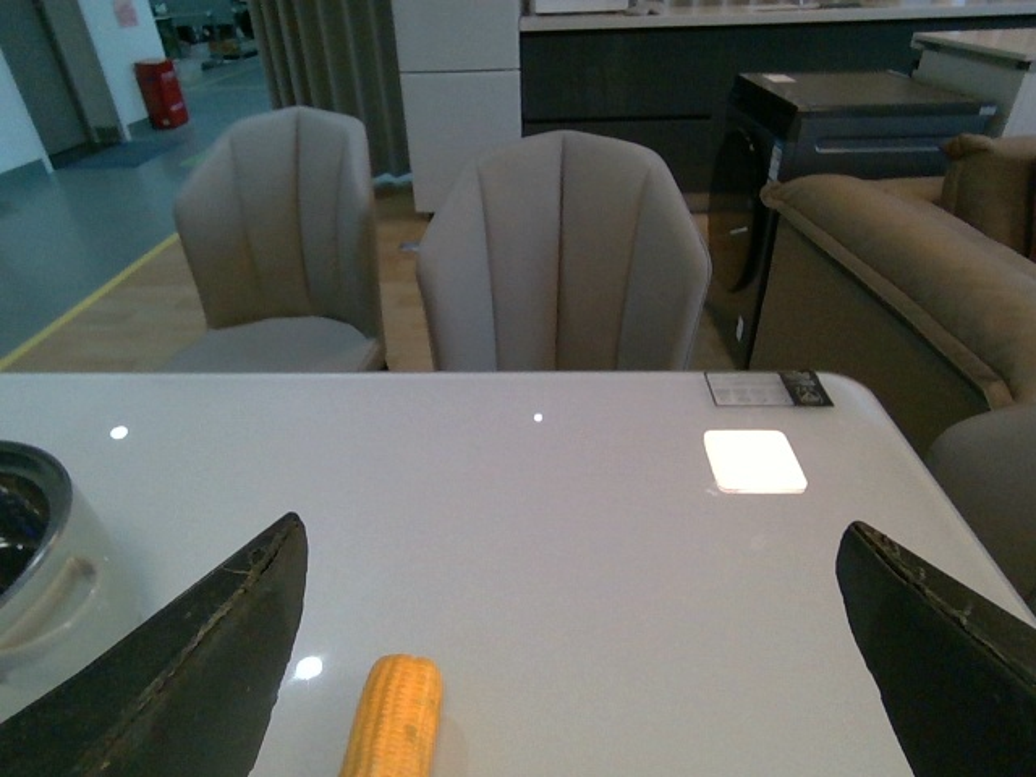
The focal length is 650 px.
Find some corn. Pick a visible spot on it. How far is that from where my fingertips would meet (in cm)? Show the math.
Where the fingertips would meet: pixel (569, 540), depth ≈ 10.0 cm
Corn: pixel (394, 719), depth ≈ 37.4 cm
Forward = object depth - fingertip depth = 37.4 - 10.0 = 27.4 cm
Right of the fingertips ≈ -8.0 cm
Down from the fingertips ≈ 16.6 cm
Total distance = √(forward² + right² + down²) = √(27.4² + (-8.0)² + 16.6²) = 33.0 cm
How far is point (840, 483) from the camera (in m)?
0.65
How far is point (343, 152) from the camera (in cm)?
123.8
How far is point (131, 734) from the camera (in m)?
0.06
